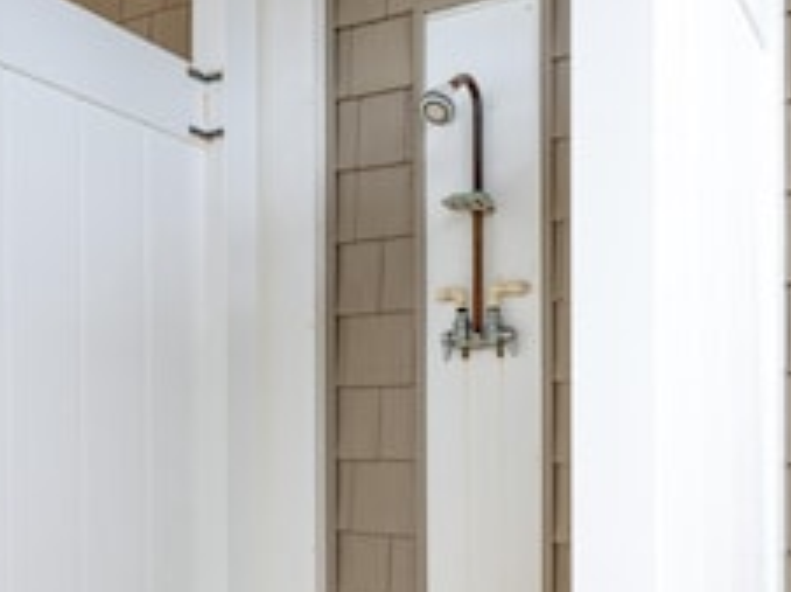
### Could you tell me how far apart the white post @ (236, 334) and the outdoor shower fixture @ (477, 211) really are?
59 cm

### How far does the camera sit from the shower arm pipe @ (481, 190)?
232 cm

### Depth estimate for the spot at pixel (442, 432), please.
240 cm

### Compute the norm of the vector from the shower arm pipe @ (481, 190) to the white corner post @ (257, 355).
63 cm

